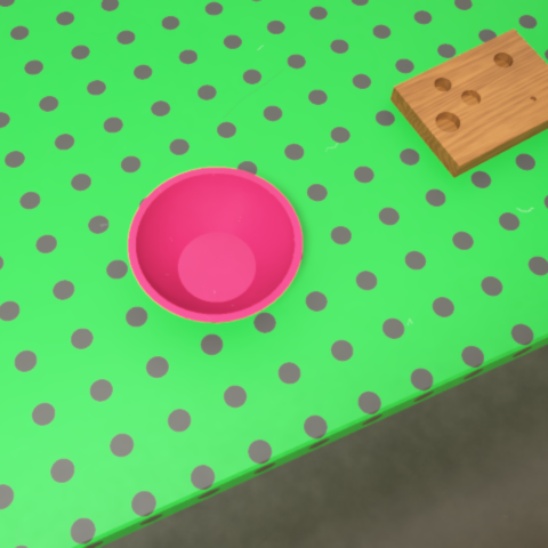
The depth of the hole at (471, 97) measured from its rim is 6 millimetres.
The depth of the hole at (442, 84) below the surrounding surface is 10 millimetres.
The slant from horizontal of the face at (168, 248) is 52 degrees.
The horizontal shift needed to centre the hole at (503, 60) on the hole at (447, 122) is 75 millimetres.
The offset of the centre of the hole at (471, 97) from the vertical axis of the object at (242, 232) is 226 millimetres.
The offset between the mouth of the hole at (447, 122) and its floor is 9 millimetres.
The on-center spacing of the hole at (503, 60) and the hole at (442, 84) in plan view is 53 millimetres.
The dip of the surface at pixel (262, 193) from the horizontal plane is 66 degrees.
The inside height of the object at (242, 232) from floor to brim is 37 millimetres.
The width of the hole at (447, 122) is 18 millimetres.
